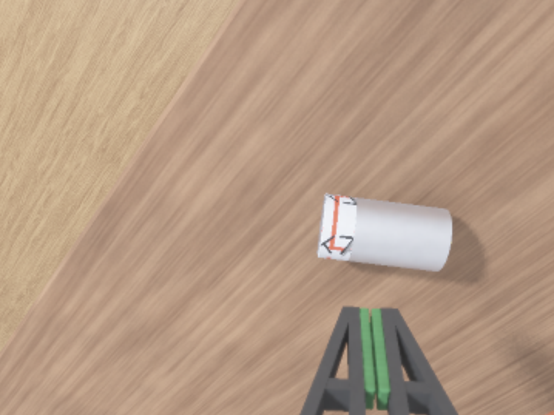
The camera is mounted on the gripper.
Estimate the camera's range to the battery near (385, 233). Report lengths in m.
0.158
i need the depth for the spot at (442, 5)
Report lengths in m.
0.147
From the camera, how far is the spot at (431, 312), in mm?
200
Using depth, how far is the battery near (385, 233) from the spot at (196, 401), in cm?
16.5
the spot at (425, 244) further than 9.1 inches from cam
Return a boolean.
false
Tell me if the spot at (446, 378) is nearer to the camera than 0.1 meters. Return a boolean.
false
